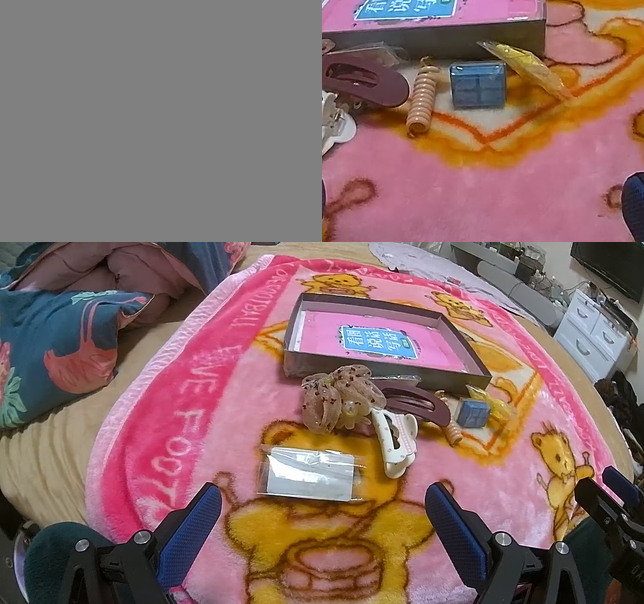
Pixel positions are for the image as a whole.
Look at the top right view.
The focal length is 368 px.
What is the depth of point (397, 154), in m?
0.260
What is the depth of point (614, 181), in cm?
22.7
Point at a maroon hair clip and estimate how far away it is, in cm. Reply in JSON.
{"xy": [360, 77], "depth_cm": 29.3}
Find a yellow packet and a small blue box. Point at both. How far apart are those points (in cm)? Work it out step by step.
Yellow packet: at (528, 67), depth: about 27.8 cm
Small blue box: at (478, 85), depth: about 28.6 cm
Gap across the image: about 4.0 cm
Depth gap = 28.6 - 27.8 = 0.8 cm
Total distance = sqrt(gap across the image^2 + depth gap^2) = sqrt(4.0^2 + 0.8^2) = 4.1 cm
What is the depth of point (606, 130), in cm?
26.2
